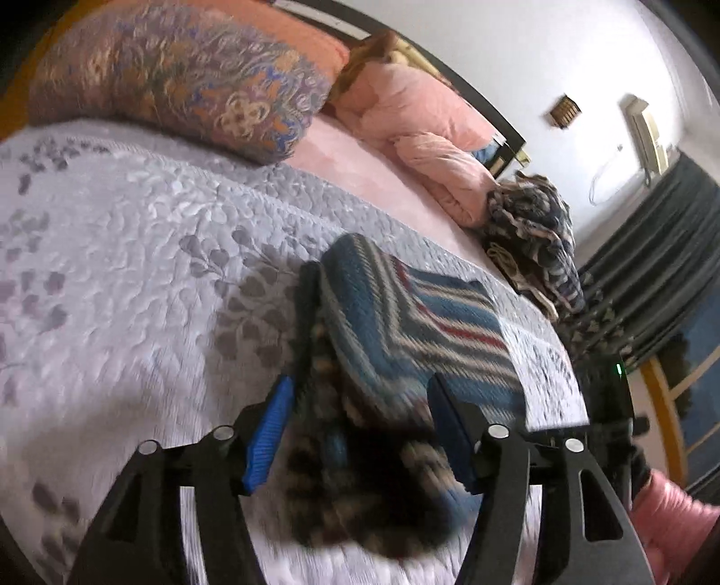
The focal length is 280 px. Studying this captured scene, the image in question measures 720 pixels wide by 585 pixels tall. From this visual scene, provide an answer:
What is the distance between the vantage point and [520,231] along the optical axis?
0.668 metres

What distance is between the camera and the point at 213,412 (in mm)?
157

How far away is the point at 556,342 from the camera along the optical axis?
788 mm

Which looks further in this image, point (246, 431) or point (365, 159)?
point (365, 159)

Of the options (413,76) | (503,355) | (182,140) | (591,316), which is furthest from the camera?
(591,316)

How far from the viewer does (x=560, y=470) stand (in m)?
0.053

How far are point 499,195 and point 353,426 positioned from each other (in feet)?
2.704

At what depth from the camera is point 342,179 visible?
1.681 feet

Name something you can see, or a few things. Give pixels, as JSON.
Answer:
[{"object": "patterned pillow", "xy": [180, 77]}, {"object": "striped knitted garment", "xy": [405, 342]}, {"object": "grey quilted bedspread", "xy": [113, 252]}]

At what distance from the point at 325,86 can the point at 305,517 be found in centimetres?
50.4

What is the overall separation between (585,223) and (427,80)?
2354 millimetres

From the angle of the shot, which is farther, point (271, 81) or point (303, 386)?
point (271, 81)

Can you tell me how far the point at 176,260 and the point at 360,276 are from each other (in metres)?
0.165

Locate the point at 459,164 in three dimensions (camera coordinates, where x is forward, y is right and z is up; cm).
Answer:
(72.7, 30.5, 43.7)

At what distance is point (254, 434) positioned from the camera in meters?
0.074

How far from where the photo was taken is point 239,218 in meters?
0.279

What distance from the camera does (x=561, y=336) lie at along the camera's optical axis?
213.8 cm

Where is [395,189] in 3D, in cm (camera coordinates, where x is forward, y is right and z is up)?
(66.6, 9.3, 30.2)
